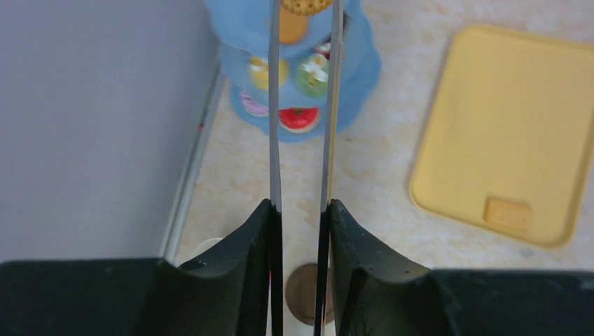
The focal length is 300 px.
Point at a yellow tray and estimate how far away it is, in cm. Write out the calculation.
Position in the image: (500, 174)
Edges: (486, 227), (538, 36)
Size in pixels = sqrt((538 - 486)^2 + (227 - 36)^2) = 198 px
True size ≈ 30.5 cm
Distance from the camera = focal length * true size / size in pixels = 300 * 30.5 / 198 = 46.2 cm
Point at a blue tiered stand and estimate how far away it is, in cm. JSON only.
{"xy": [240, 17], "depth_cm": 31.3}
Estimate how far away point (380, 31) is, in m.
0.510
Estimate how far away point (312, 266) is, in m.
0.462
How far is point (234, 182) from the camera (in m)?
0.512
